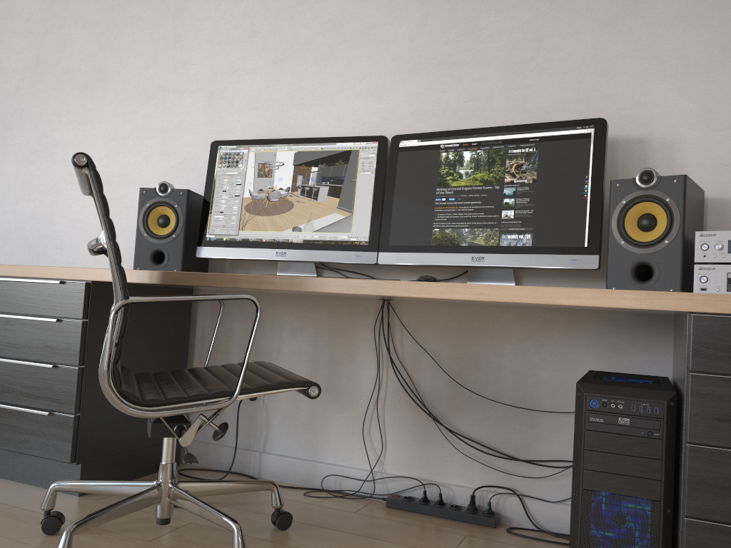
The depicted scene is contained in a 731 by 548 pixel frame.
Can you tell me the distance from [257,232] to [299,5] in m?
0.95

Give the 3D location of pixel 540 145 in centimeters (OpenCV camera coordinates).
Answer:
(54, -40, 197)

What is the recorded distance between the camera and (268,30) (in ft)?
8.46

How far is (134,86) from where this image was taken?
112 inches

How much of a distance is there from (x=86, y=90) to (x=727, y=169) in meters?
2.67

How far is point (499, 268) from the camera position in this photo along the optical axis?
6.87 feet

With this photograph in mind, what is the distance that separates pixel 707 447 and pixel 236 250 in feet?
5.32

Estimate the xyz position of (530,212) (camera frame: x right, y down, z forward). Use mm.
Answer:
(507, -187, 1942)

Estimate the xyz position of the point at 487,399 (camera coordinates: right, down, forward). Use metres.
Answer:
(0.40, 0.41, 2.07)

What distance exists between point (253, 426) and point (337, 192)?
973mm

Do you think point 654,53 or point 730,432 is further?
point 654,53

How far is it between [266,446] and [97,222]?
51.1 inches

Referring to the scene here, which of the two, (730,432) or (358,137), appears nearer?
(730,432)

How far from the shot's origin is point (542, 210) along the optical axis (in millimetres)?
1927

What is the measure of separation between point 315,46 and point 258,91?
0.98ft

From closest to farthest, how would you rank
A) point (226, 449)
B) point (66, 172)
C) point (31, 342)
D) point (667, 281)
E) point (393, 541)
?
point (667, 281)
point (393, 541)
point (31, 342)
point (226, 449)
point (66, 172)

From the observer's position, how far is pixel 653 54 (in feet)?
6.54

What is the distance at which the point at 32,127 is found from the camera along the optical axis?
121 inches

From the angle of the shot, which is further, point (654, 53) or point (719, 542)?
point (654, 53)

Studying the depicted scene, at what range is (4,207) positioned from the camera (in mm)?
3119

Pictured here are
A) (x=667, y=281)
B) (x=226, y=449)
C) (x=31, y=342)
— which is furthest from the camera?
(x=226, y=449)

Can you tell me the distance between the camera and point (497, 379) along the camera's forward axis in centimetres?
211

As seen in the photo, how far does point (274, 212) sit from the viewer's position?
2.31 m
